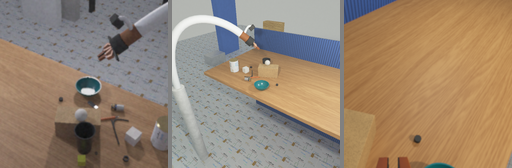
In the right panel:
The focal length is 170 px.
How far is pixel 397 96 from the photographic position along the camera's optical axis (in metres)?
0.483

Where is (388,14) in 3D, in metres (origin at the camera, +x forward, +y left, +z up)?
(0.801, 0.194, 0.342)

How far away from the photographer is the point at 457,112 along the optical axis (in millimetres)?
491

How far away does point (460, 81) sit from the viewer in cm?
58.1

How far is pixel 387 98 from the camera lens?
0.471 m

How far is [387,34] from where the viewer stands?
68.6 centimetres

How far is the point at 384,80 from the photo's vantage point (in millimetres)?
513

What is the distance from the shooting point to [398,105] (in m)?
0.462

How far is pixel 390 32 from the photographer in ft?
2.290

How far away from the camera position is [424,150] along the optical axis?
39.5 centimetres
